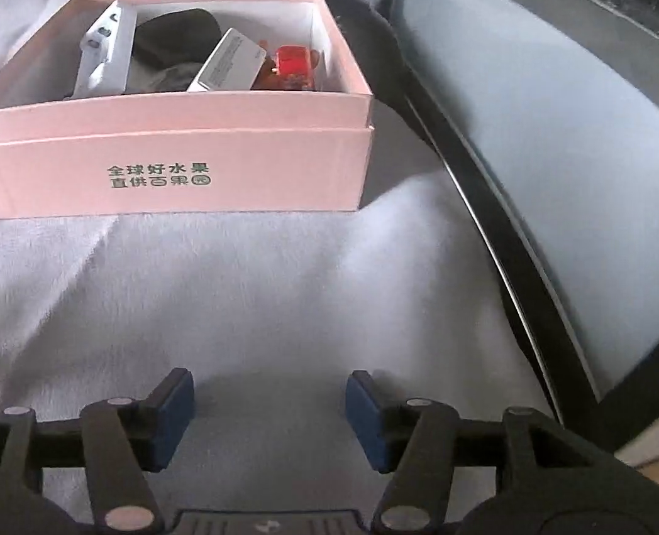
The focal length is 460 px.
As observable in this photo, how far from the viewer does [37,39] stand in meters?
0.231

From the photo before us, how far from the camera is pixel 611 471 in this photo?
2.53 inches

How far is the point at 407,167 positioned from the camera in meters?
0.256

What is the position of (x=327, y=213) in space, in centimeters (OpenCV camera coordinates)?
(-0.1, -2.7, 23.5)

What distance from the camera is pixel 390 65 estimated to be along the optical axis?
0.313 m

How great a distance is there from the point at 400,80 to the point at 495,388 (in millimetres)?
232

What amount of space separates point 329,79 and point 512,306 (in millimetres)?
180

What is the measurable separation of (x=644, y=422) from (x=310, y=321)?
13.1 centimetres

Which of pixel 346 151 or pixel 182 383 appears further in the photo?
pixel 346 151

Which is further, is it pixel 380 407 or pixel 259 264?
pixel 259 264

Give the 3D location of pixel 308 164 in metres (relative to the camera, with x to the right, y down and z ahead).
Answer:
(-0.009, -0.048, 0.213)

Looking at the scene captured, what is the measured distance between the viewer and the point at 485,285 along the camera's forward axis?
0.641ft

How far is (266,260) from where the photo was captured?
209mm

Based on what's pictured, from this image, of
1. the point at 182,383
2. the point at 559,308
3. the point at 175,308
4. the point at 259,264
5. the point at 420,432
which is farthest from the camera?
the point at 259,264

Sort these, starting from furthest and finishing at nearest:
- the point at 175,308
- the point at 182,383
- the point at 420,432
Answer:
the point at 175,308
the point at 182,383
the point at 420,432

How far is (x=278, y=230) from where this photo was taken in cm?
22.3

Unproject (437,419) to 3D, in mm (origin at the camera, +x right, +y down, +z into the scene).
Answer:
(22, 30, 90)

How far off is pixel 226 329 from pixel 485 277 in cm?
11.3

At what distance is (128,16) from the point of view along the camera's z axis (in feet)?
0.795

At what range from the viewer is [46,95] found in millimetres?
250

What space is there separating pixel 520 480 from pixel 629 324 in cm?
8.7

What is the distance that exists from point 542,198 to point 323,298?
0.335 feet

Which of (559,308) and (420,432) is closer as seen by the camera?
(420,432)
